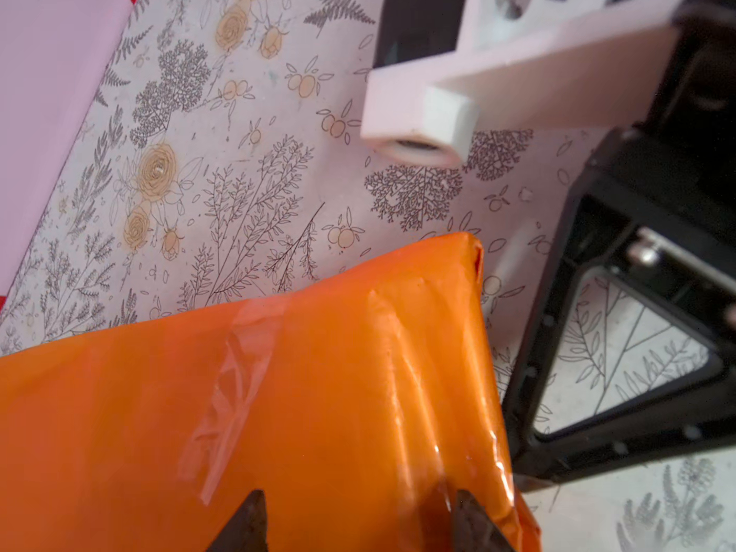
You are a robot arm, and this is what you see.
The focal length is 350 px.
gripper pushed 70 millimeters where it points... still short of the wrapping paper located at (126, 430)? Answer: Nope.
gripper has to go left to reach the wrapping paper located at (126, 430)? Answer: Yep.
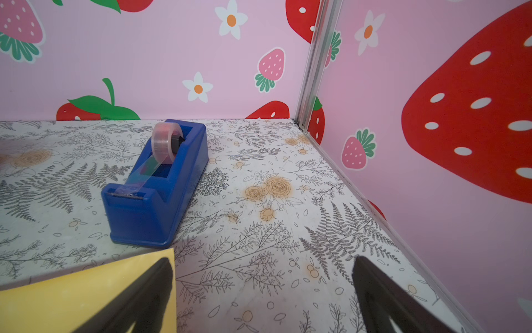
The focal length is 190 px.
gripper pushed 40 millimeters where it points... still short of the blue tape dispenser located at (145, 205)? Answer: Yep.
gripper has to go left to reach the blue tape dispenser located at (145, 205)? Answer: Yep.
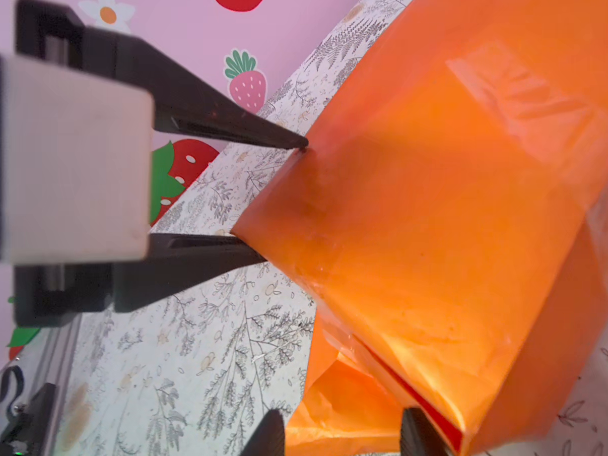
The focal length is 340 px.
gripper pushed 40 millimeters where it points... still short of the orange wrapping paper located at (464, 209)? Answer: Nope.
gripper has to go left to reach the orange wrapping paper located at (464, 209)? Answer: Nope.
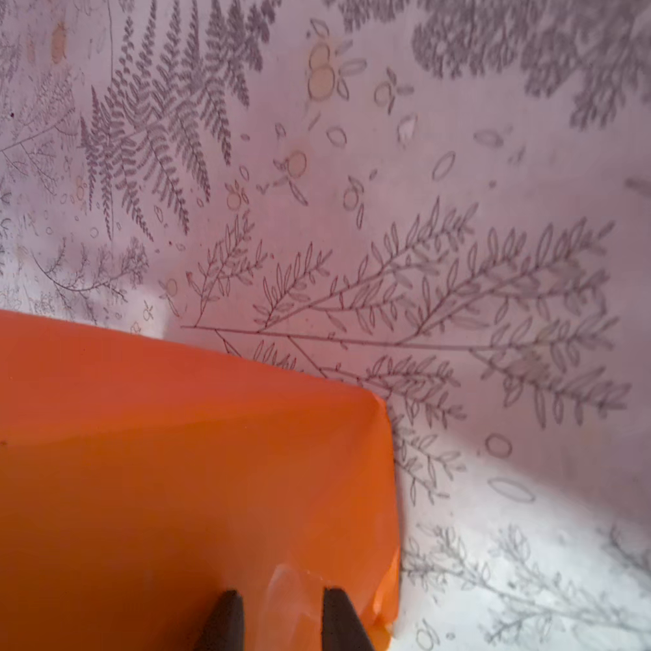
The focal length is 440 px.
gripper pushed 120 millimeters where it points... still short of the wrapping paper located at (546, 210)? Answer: Nope.
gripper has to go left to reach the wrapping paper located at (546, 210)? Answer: Nope.
